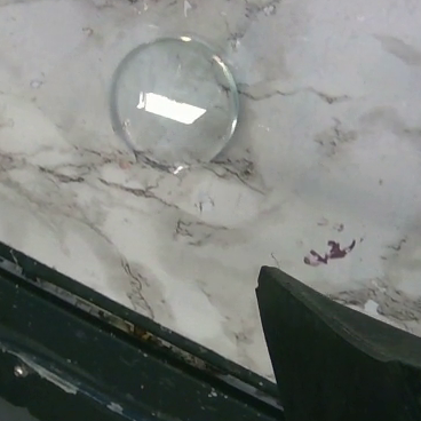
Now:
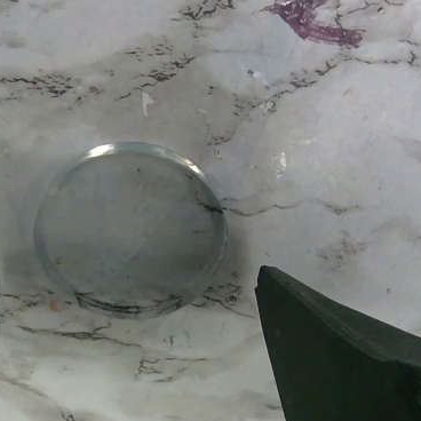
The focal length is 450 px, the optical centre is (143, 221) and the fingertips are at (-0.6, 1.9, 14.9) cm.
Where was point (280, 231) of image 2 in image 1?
[283, 115]
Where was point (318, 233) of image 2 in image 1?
[314, 120]
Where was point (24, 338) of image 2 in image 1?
[101, 189]
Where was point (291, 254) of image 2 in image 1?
[292, 137]
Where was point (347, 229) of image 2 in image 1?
[338, 117]
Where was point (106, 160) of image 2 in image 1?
[158, 46]
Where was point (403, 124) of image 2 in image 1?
[380, 23]
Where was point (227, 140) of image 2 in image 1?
[240, 36]
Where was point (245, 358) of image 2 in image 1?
[257, 233]
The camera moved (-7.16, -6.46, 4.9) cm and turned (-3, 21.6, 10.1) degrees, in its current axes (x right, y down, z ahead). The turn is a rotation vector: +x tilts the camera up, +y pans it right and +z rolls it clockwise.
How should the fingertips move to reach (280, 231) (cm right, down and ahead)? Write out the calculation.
Same point in image 1: (283, 115)
Lens distortion: small
Without the rotation = (283, 115) rotated by (3, -21.6, -10.1) degrees = (88, 86)
Shift in x = 88 - 280 = -192 px
Pixels from centre = 88 - 143 = -55 px
Depth = (focal length × move right - pixels from centre × move ahead) / shift = (450 × (-7.16) - (-55) × 4.9) / (-192) = (-3222 - (-269.5)) / (-192) = -2952.5 / (-192) = 15.4 cm
Right of the camera = (x - centre x) × depth / focal length = (280 - 143) × 15.4 / 450 = 4.7 cm
Down from the camera = (y - centre y) × depth / focal length = (231 - 221) × 15.4 / 450 = 0.3 cm
Offset = (right, down, depth) - fingertips = (4.7, 0.3, 15.4) - (-0.6, 1.9, 14.9) = (5.3, -1.6, 0.5) cm
Between the fingers? no
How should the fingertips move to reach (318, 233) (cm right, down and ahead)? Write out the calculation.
Same point in image 1: (314, 120)
Lens distortion: small
Without the rotation = (314, 120) rotated by (3, -21.6, -10.1) degrees = (118, 89)
Shift in x = 118 - 318 = -200 px
Pixels from centre = 118 - 143 = -25 px
Depth = (focal length × move right - pixels from centre × move ahead) / shift = (450 × (-7.16) - (-25) × 4.9) / (-200) = (-3222 - (-122.5)) / (-200) = -3099.5 / (-200) = 15.5 cm
Right of the camera = (x - centre x) × depth / focal length = (318 - 143) × 15.5 / 450 = 6.0 cm
Down from the camera = (y - centre y) × depth / focal length = (233 - 221) × 15.5 / 450 = 0.4 cm
Offset = (right, down, depth) - fingertips = (6.0, 0.4, 15.5) - (-0.6, 1.9, 14.9) = (6.6, -1.5, 0.6) cm
Between the fingers? no
